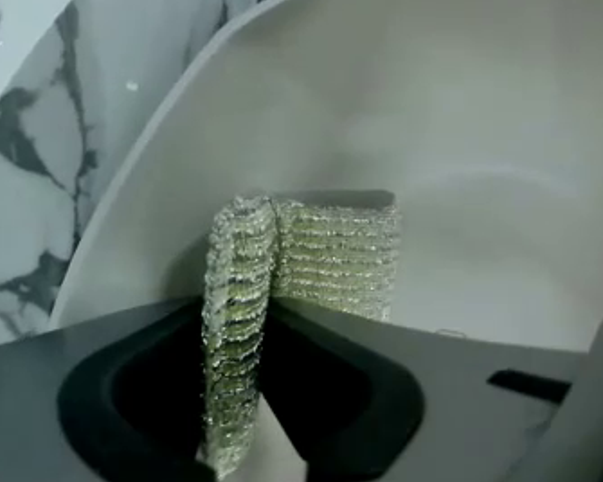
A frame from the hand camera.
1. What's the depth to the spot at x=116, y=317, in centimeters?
Somewhere near 7 cm.
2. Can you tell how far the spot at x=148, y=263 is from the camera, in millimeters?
The depth is 79 mm.
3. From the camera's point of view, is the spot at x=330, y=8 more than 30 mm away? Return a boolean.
True
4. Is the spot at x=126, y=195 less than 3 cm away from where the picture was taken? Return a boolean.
False
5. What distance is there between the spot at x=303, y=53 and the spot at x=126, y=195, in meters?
They're about 0.07 m apart.
